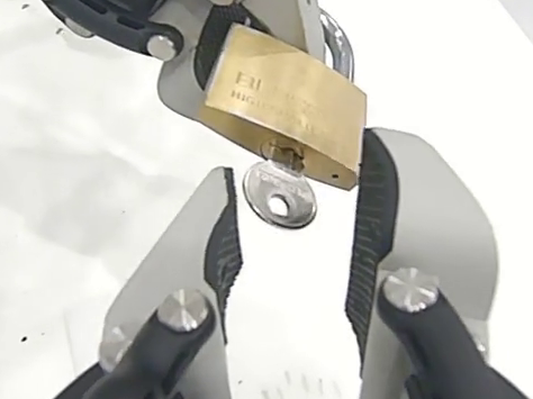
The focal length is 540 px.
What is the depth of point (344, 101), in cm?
15.4
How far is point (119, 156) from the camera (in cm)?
28.7
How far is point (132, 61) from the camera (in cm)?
31.2
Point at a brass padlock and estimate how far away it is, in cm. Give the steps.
Position in the image: (273, 100)
Endpoints: (269, 158), (314, 59)
Span in the image = √((314 - 269)² + (158 - 59)²) = 109 px
Physical span ≈ 3.1 cm
Distance = focal length · physical span / span in the image = 540 · 3.1 / 109 = 15.4 cm
